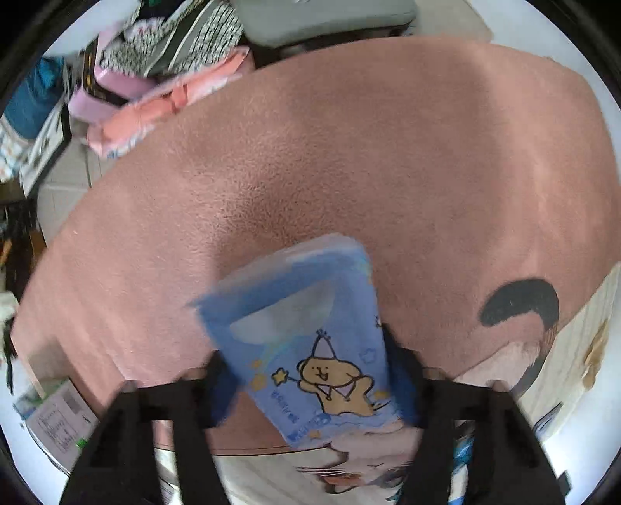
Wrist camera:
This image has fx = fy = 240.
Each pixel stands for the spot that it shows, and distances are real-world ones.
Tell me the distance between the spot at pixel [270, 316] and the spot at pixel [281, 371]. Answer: about 25 millimetres
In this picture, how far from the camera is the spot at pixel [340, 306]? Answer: about 80 millimetres
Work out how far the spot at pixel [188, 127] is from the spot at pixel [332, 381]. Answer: about 138 millimetres
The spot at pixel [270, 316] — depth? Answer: about 79 millimetres
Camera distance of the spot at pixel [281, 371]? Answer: about 86 millimetres
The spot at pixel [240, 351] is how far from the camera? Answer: about 82 millimetres
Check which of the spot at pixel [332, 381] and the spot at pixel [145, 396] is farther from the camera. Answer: the spot at pixel [332, 381]
